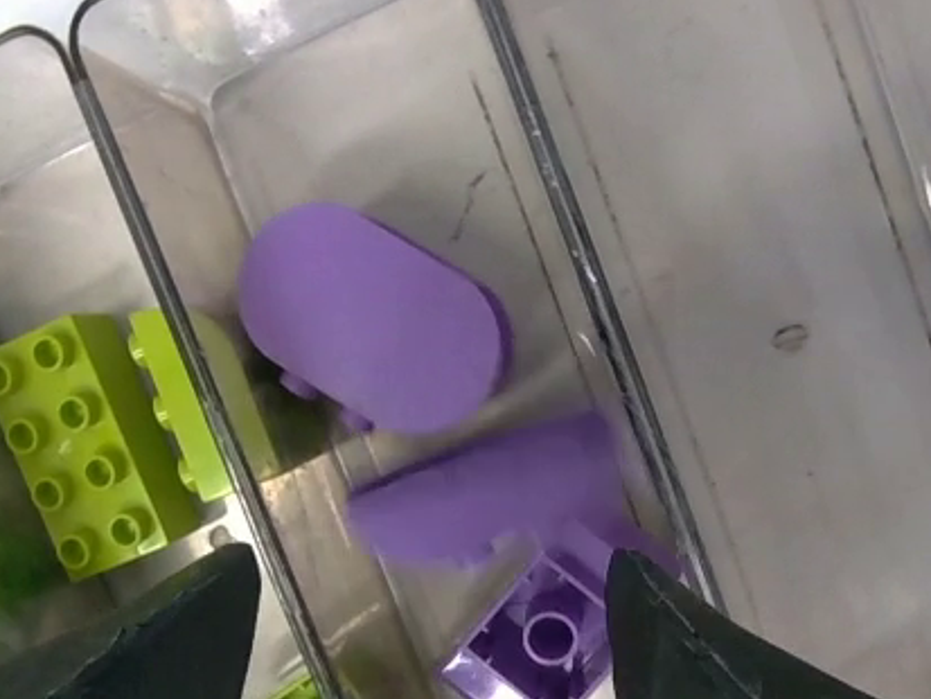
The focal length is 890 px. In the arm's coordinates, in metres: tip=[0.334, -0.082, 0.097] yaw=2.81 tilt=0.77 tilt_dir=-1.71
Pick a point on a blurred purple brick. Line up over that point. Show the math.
Blurred purple brick: at (488, 490)
Going straight down, the gripper lands at: (489, 505)
Offset right in the image: about -0.001 m
Offset up in the image: about 0.003 m
Image right, in the arm's axes = (cos(yaw), sin(yaw)) = (cos(2.81), sin(2.81)) = (-0.946, 0.326)
Image up, in the arm's axes = (-sin(yaw), cos(yaw)) = (-0.326, -0.946)
Move = offset right * image right + offset up * image up = -0.001 * (-0.946, 0.326) + 0.003 * (-0.326, -0.946) = (0.000, -0.003) m
New position = tip + move = (0.334, -0.082) + (0.000, -0.003) = (0.334, -0.085) m
Length of the move = sqrt(0.000^2 + (-0.003)^2) = 0.003 m
Lined up already (within 0.02 m)? 0.003 < 0.02, so yes
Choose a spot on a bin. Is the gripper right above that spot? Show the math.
Bin: at (400, 107)
Going straight down, the gripper lands at: (489, 505)
Offset right in the image: about -0.026 m
Offset up in the image: about 0.096 m
Image right, in the arm's axes = (cos(yaw), sin(yaw)) = (cos(2.81), sin(2.81)) = (-0.946, 0.326)
Image up, in the arm's axes = (-sin(yaw), cos(yaw)) = (-0.326, -0.946)
Move = offset right * image right + offset up * image up = -0.026 * (-0.946, 0.326) + 0.096 * (-0.326, -0.946) = (-0.007, -0.099) m
New position = tip + move = (0.334, -0.082) + (-0.007, -0.099) = (0.327, -0.181) m
Length of the move = sqrt((-0.007)^2 + (-0.099)^2) = 0.099 m
Lined up (within 0.02 m)? 0.099 >= 0.02, so no
